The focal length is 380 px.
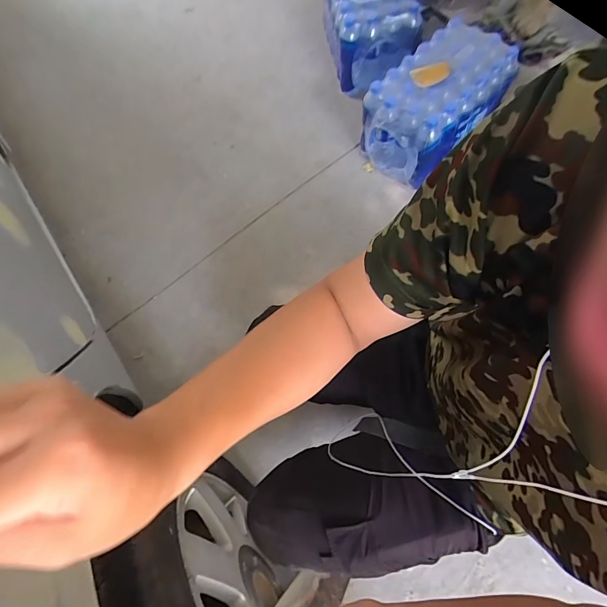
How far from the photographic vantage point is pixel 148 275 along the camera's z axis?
3.675ft

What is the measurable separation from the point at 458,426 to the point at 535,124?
362mm

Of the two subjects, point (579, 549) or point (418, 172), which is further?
point (418, 172)

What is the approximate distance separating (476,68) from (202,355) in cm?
111.5

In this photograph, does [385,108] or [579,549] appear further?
[385,108]

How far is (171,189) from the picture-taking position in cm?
129.7

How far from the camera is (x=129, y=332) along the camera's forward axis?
1.034 metres

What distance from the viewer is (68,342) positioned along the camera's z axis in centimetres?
47.4

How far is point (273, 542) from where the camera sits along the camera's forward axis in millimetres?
613

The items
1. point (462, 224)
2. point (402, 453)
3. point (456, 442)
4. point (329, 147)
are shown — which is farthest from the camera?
point (329, 147)

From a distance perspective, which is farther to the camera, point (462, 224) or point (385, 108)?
point (385, 108)

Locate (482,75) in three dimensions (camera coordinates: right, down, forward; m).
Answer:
(0.495, -0.631, 1.053)

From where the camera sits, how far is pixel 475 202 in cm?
25.6

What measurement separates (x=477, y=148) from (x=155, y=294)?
1.027 meters

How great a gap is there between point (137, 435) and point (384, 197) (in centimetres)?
111.3

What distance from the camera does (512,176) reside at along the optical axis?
0.232 m

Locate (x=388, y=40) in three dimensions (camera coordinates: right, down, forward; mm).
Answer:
(281, -867, 1257)

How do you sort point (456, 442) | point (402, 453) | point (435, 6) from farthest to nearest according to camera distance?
point (435, 6) → point (402, 453) → point (456, 442)

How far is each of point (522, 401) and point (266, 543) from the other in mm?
503

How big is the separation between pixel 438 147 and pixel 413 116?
0.110 m

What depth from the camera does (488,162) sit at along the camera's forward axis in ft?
0.823

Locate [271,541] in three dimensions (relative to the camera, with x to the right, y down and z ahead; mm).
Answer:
(-51, 384, 614)

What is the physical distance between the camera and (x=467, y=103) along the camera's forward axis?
1.027 metres
